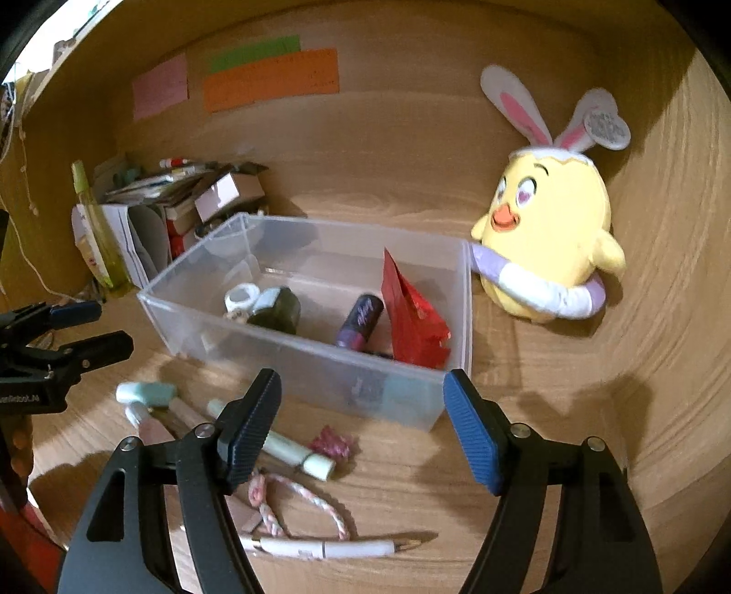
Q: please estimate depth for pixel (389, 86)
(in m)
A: Roughly 0.259 metres.
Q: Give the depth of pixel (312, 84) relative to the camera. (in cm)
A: Roughly 26.9 centimetres from the viewpoint.
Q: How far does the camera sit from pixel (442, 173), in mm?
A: 317 millimetres from the camera.
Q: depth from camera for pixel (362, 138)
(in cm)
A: Approximately 30.9 centimetres.
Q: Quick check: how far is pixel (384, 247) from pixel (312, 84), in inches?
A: 9.1 inches or so.
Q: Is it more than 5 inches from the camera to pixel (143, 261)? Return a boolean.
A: true
